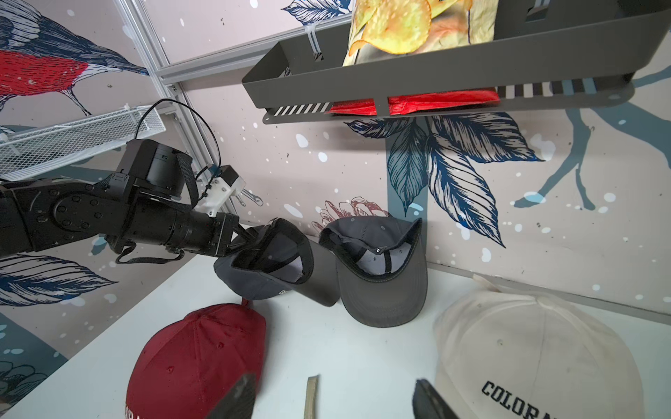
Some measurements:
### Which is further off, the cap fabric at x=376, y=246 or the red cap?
I think the cap fabric.

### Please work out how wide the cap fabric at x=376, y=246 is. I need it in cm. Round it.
16 cm

